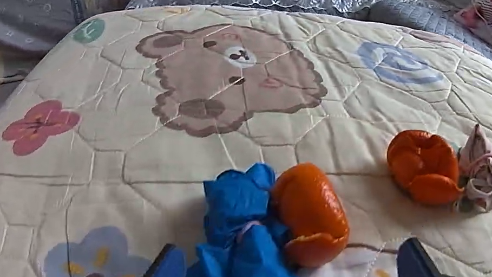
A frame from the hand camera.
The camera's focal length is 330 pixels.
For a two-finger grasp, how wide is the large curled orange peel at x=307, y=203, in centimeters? roughly 3.5 cm
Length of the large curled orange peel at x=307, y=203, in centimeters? roughly 6.3 cm
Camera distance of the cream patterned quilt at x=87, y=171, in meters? roughly 0.216 m
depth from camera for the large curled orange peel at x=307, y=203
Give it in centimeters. roughly 18.9 cm
